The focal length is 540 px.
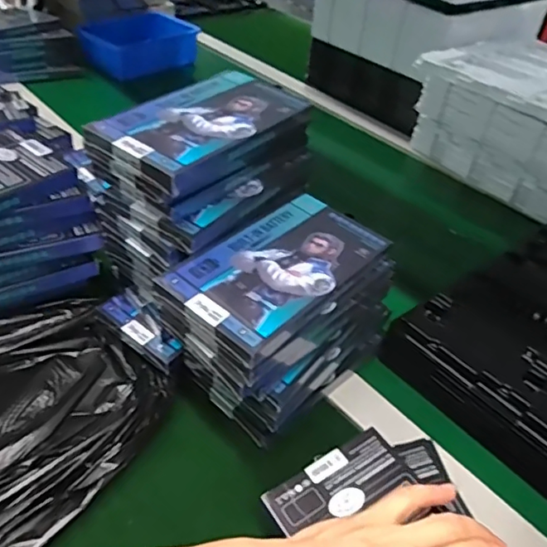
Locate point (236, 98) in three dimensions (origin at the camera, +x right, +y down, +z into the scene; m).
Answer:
(-0.031, -0.147, 0.455)

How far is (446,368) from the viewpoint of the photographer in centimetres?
46.4

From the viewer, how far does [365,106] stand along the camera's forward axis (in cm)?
101.7

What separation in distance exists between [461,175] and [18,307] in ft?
2.106

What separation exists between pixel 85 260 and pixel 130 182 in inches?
4.65

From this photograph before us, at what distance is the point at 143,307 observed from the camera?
1.582ft

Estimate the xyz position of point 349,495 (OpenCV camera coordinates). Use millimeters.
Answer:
(50, 145, 355)

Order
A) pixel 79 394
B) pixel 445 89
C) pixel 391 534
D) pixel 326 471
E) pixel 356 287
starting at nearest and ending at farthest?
pixel 391 534, pixel 326 471, pixel 356 287, pixel 79 394, pixel 445 89

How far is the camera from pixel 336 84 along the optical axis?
101.7 centimetres

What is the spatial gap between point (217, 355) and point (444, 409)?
22.9 cm

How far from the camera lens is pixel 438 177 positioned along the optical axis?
0.858 meters

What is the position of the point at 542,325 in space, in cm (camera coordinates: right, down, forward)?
(25.3, 4.9, 51.1)

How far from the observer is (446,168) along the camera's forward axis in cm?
84.1

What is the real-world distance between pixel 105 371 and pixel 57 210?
14.5 cm

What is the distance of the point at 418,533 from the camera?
30.7cm

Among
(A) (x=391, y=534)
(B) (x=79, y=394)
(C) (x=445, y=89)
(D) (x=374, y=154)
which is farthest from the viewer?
(D) (x=374, y=154)

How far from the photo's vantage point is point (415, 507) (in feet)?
1.059

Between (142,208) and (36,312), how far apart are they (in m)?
0.159

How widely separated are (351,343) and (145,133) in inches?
9.50

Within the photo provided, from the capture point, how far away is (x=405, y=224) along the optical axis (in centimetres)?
90.9

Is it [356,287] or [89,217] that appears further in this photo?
[89,217]

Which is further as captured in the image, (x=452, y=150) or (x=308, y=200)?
(x=452, y=150)

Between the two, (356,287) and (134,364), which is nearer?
(356,287)
